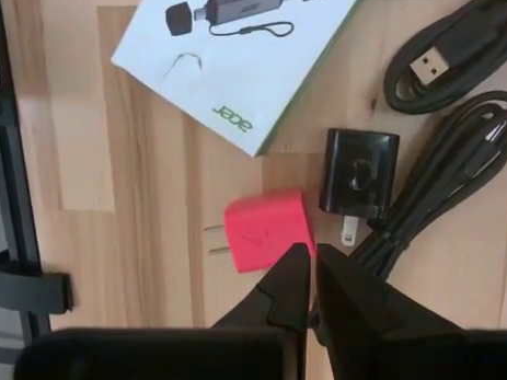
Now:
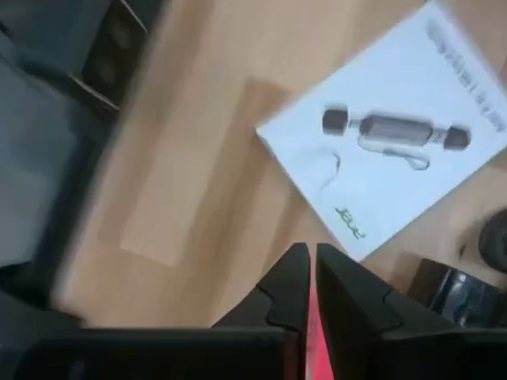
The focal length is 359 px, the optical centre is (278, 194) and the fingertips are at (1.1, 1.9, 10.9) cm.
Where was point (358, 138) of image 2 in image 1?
[209, 27]
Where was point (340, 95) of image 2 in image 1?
out of view
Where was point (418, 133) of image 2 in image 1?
out of view
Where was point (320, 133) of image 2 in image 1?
[171, 37]
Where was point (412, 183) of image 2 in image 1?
[280, 53]
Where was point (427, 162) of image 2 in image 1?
[290, 24]
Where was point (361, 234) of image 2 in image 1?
[248, 126]
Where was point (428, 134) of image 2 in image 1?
out of view
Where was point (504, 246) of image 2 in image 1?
[407, 85]
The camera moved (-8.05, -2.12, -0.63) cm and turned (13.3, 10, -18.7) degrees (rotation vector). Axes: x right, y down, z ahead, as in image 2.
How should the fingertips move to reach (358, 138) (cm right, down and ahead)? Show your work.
In image 1: (209, 27)
Lens distortion: small
Without the rotation = (209, 27) rotated by (-13.3, -10, 18.7) degrees = (193, 93)
Shift in x = 193 - 358 = -165 px
Pixels from centre = 193 - 278 = -85 px
Depth = (focal length * move right - pixels from centre * move ahead) / shift = (359 * (-8.05) - (-85) * (-0.63)) / (-165) = (-2889.95 - 53.55) / (-165) = -2943.5 / (-165) = 17.8 cm
Right of the camera = (x - centre x) * depth / focal length = (358 - 278) * 17.8 / 359 = 4.0 cm
Down from the camera = (y - centre y) * depth / focal length = (138 - 194) * 17.8 / 359 = -2.8 cm
From the fingertips = (right, down, depth) - fingertips = (4.0, -2.8, 17.8) - (1.1, 1.9, 10.9) = (2.9, -4.7, 6.9) cm
Between the fingers? no
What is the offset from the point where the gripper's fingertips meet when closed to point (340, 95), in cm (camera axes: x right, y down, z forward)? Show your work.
In image 1: out of view, so can't triangulate
Estimated depth: about 17.9 cm
Right of the camera = (x - centre x) * depth / focal length = (340 - 278) * 17.9 / 359 = 3.1 cm
Down from the camera = (y - centre y) * depth / focal length = (95 - 194) * 17.9 / 359 = -4.9 cm
From the fingertips = (right, down, depth) - fingertips = (3.1, -4.9, 17.9) - (1.1, 1.9, 10.9) = (2.0, -6.8, 7.0) cm
Between the fingers? no
